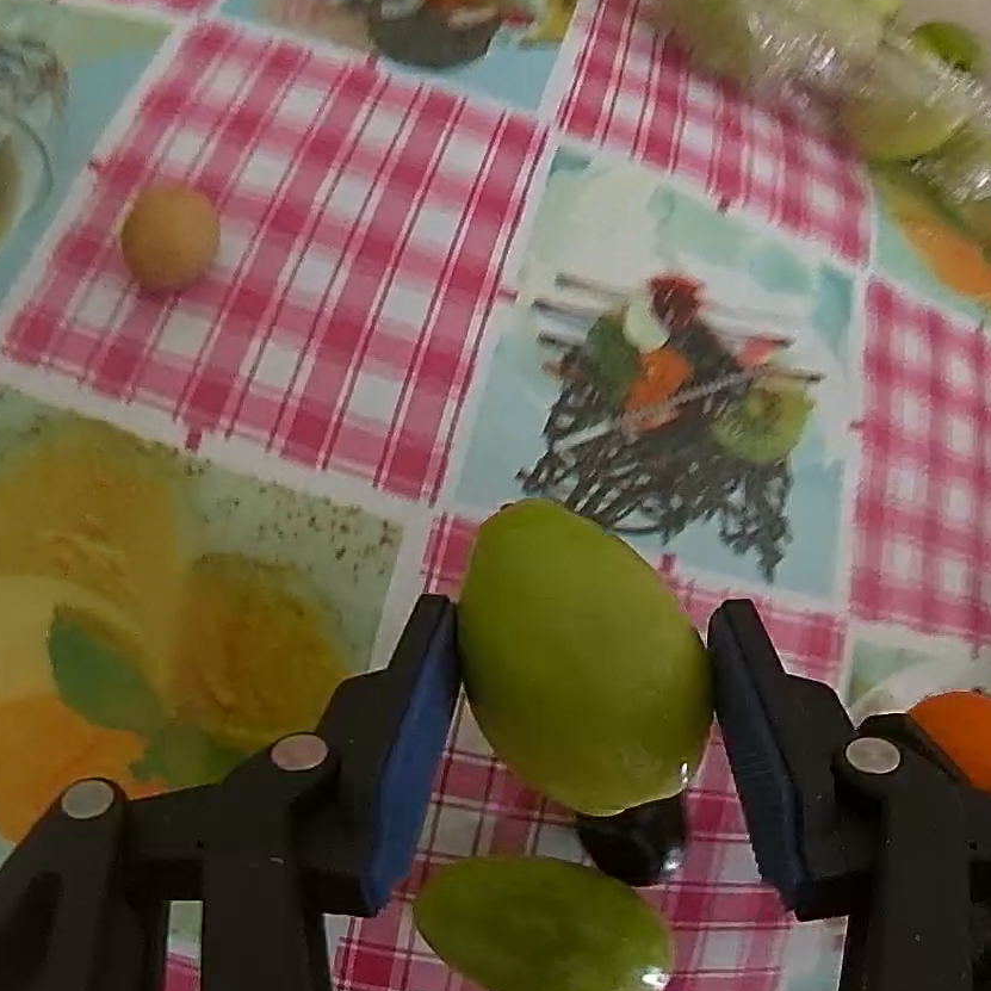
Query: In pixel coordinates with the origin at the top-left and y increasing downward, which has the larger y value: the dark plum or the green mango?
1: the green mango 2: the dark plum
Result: 2
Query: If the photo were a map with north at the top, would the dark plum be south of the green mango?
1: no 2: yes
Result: 2
